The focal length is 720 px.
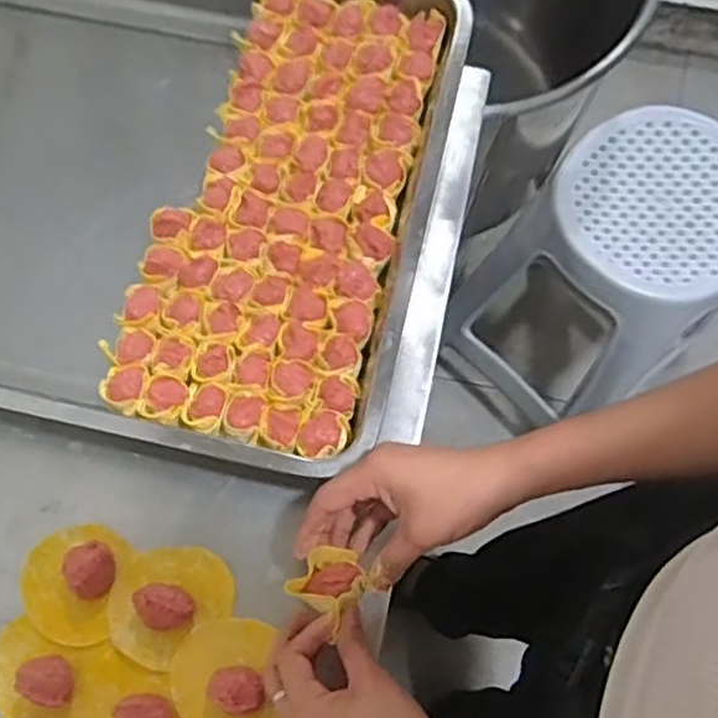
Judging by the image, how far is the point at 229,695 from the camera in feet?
1.363

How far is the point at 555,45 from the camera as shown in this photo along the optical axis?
4.219ft

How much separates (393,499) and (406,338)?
17.1 centimetres

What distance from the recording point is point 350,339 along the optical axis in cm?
51.2

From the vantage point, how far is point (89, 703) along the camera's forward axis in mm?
421

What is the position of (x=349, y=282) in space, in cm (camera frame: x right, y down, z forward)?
(-1.0, -4.6, 52.3)

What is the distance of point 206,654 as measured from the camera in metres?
0.443

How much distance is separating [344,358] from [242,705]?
0.787ft

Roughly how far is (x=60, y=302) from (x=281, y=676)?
1.101 feet

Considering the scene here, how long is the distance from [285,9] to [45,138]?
0.213 m

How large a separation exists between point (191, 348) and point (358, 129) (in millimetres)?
206

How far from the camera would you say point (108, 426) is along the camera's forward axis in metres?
0.460

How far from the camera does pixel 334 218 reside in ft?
1.816

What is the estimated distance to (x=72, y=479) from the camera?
1.613 ft

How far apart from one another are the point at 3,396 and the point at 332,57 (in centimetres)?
35.1

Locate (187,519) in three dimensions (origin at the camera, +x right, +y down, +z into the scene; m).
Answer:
(-0.122, 0.114, 0.486)

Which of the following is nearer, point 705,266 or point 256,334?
point 256,334

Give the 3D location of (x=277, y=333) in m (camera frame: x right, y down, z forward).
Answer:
(-0.059, -0.013, 0.512)

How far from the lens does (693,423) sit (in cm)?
38.1
